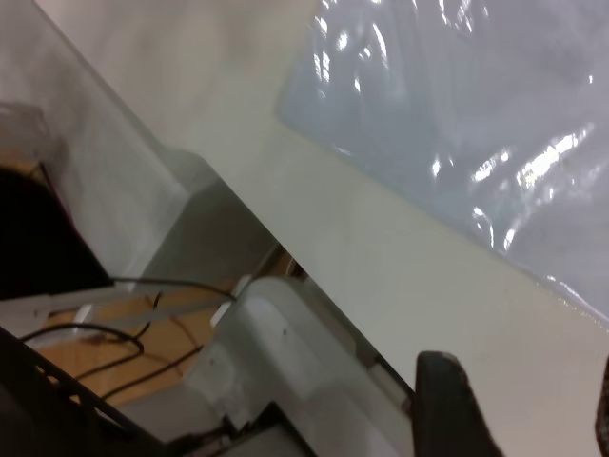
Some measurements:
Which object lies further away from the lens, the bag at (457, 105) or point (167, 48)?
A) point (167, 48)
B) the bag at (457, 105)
A) point (167, 48)
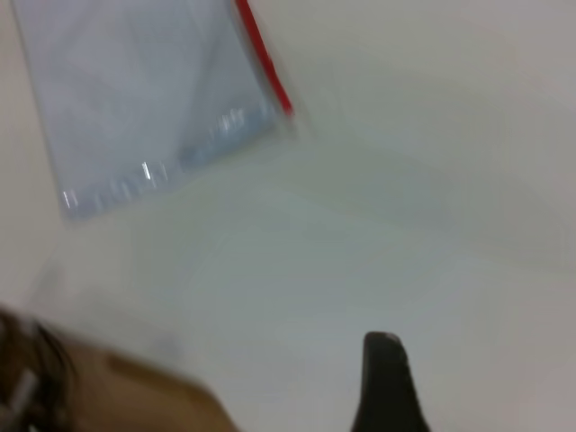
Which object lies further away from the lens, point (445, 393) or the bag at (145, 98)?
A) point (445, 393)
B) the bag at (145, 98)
B) the bag at (145, 98)
